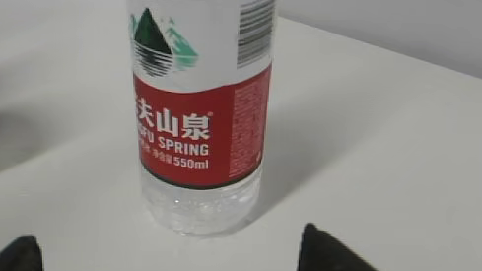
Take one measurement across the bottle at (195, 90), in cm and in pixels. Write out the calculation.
Physical span ≈ 6.0 cm
Edges: (134, 90), (268, 90)
Apparent span = 268 − 134 = 134 px
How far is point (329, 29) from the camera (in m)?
0.46
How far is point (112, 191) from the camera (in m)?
0.28
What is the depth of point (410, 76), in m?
0.38
